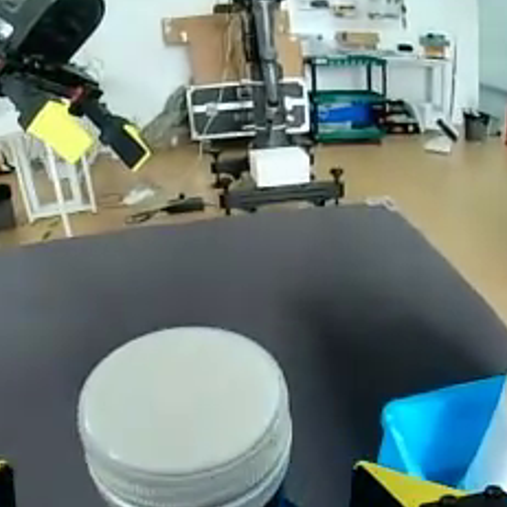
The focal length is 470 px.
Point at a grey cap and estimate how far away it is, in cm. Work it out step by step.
Pixel: (181, 411)
Endpoints: (80, 432), (290, 432)
Size in the image = 290 − 80 = 210 px
Actual size ≈ 3.7 cm
Distance from the camera = focal length × actual size / size in the image = 470 × 3.7 / 210 = 8.3 cm
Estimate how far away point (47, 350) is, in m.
0.426
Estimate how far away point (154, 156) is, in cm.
359.5
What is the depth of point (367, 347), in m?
0.383
